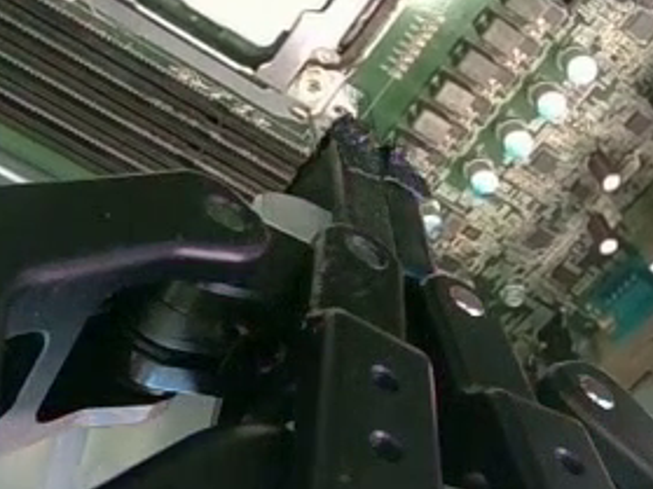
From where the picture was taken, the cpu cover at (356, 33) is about 24.4 cm away.
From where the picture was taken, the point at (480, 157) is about 27.1 cm away.
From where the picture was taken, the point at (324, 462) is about 7.7 cm away.
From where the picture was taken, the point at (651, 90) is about 26.0 cm away.
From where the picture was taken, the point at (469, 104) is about 25.5 cm away.
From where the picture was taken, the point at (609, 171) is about 26.7 cm away.
